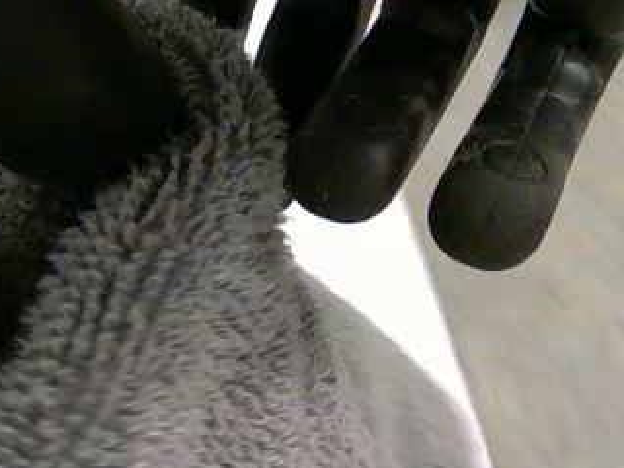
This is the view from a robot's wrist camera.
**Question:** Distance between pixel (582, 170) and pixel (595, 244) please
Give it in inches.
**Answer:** 3.1

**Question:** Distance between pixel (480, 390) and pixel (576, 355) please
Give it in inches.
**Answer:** 3.5

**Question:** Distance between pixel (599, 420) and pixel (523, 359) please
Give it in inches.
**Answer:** 3.2

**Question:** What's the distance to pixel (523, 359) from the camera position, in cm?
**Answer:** 70.1

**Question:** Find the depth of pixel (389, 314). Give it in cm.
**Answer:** 59.3

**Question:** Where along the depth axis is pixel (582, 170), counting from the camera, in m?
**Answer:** 0.753

